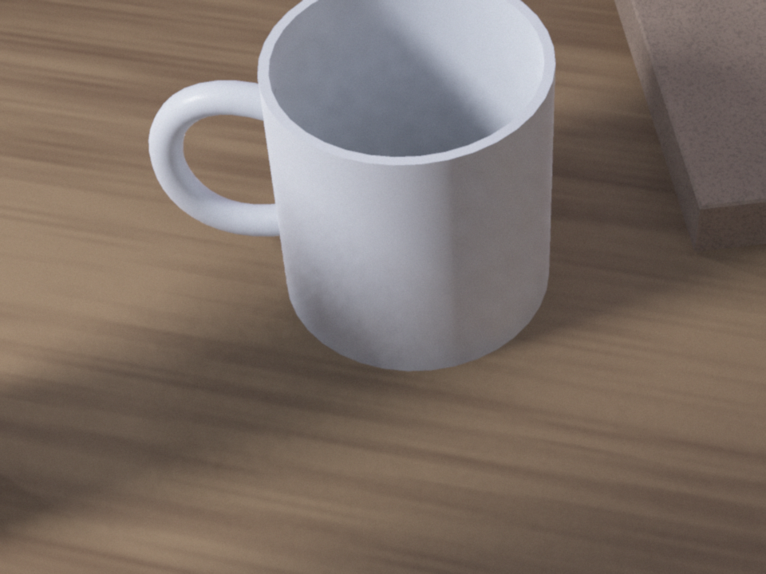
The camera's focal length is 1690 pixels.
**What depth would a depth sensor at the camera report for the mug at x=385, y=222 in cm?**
Around 45.6 centimetres.

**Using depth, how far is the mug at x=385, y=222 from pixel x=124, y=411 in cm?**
Around 10.3 centimetres.

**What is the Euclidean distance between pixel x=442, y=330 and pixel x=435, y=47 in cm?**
Around 8.8 centimetres.

